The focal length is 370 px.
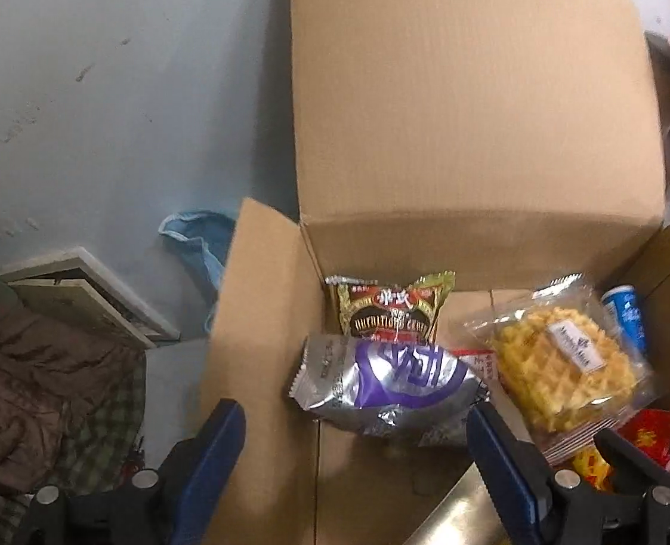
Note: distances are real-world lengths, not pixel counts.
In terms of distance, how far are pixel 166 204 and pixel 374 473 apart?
1.344 ft

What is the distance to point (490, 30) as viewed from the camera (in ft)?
0.509

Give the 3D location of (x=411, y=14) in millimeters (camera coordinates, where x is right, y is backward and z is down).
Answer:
(39, -160, -142)

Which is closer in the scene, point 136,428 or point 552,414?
point 552,414

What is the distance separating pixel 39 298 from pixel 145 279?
29.9 cm

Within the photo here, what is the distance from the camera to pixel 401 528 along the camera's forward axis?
17.5 centimetres

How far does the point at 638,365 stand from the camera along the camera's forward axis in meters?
0.162

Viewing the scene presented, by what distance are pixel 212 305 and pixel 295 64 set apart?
57.8 centimetres

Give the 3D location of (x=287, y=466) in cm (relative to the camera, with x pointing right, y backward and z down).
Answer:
(-2.3, -15.1, 8.9)

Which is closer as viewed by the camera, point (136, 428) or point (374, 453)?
point (374, 453)

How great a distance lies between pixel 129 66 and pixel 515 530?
414mm

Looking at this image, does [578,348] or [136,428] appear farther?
[136,428]

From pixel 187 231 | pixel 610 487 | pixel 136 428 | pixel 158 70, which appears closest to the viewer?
pixel 610 487

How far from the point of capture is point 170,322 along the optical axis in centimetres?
77.0

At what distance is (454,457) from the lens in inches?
7.55

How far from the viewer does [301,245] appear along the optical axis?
7.70 inches

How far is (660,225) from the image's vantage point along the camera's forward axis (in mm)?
161

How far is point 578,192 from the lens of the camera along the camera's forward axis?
167 mm

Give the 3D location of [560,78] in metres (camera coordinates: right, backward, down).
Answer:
(0.122, -0.154, -0.111)

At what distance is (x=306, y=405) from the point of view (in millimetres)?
142

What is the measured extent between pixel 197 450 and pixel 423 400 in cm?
10.9

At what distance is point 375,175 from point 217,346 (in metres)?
0.113

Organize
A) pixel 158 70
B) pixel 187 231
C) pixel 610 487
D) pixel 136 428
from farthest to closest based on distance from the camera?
pixel 136 428
pixel 187 231
pixel 158 70
pixel 610 487
